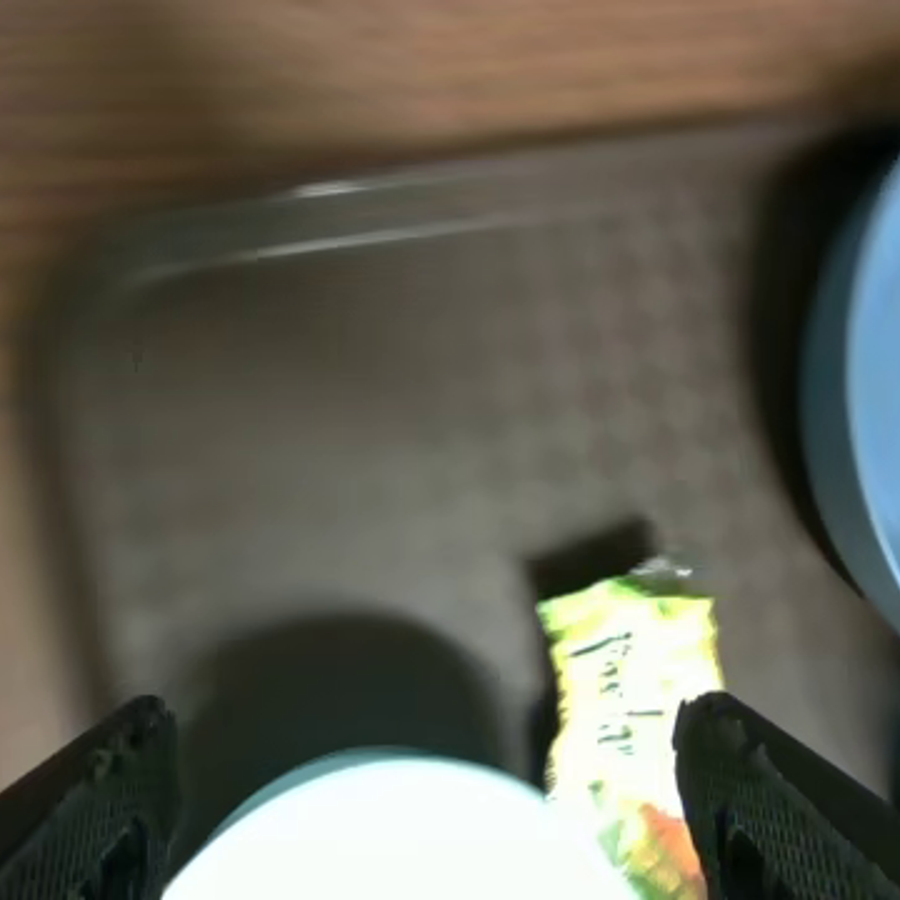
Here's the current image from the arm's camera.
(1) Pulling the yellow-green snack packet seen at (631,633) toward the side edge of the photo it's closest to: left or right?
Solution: right
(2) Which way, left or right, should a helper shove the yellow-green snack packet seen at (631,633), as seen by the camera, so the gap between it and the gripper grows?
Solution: right
